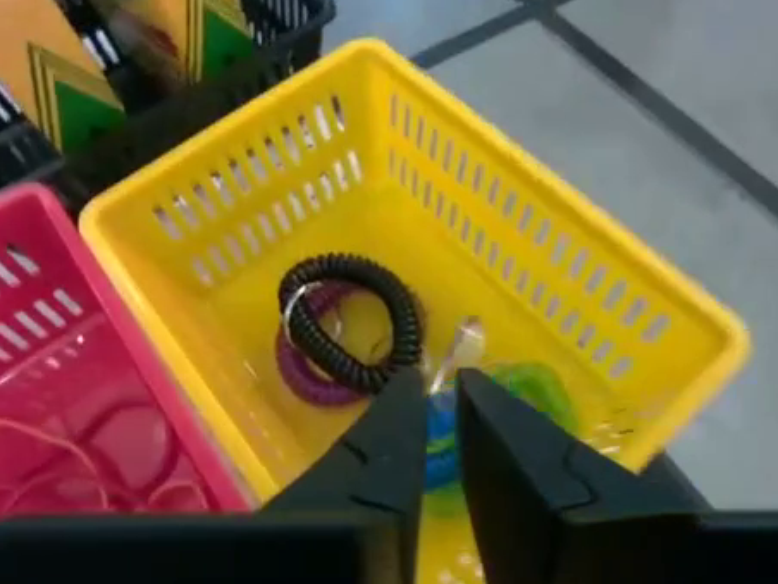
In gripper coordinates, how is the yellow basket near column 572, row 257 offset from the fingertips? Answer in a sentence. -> I'd say 4.2cm to the right, 1.1cm up and 6.5cm forward.
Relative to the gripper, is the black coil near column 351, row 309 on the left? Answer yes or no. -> Yes
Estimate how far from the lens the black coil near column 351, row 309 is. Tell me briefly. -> Close to 20.7cm.
